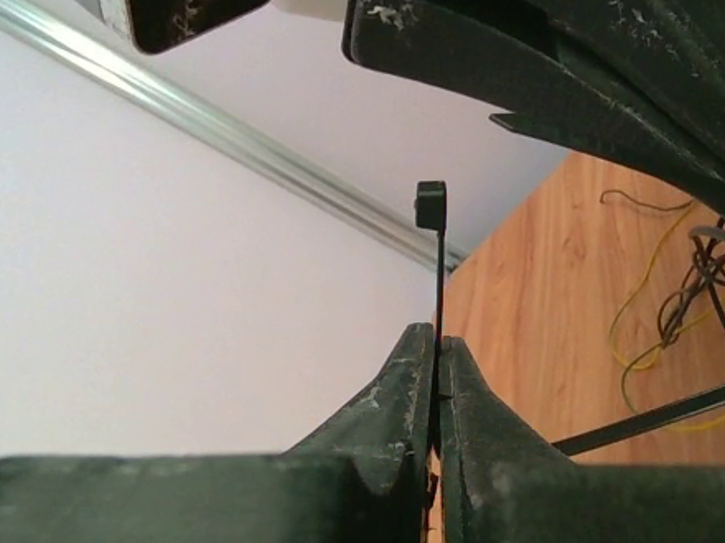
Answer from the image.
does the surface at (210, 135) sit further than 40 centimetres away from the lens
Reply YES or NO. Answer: YES
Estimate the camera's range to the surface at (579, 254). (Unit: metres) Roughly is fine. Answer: ~0.53 metres
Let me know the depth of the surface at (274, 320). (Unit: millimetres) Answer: ~735 millimetres
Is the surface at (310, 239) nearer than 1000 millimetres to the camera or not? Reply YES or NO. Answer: YES
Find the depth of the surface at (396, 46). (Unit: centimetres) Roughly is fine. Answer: ~14 centimetres
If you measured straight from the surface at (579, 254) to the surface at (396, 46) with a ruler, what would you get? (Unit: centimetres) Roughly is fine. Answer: ~43 centimetres
